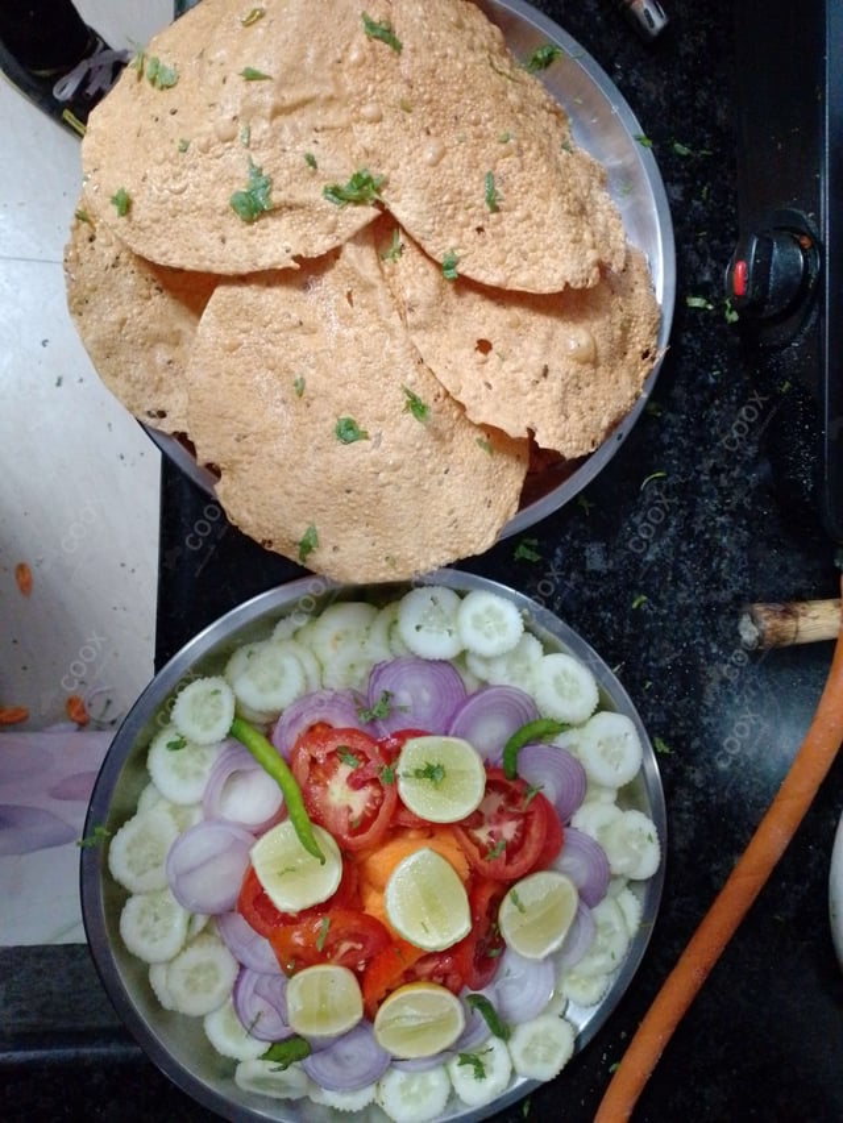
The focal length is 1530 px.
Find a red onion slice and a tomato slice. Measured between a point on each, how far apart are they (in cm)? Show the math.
Red onion slice: pixel (415, 694), depth: about 81.4 cm
Tomato slice: pixel (278, 919), depth: about 78.5 cm
Offset in the image plane: about 13.3 cm
Depth offset = 81.4 - 78.5 = 2.9 cm
Total distance = sqrt(offset in the image plane^2 + depth offset^2) = sqrt(13.3^2 + 2.9^2) = 13.6 cm
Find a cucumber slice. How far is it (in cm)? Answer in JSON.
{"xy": [202, 976], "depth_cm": 80.2}
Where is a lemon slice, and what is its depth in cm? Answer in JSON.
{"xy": [427, 901], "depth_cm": 78.2}
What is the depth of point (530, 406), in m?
0.74
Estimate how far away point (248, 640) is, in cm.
82.4
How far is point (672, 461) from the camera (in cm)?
88.6
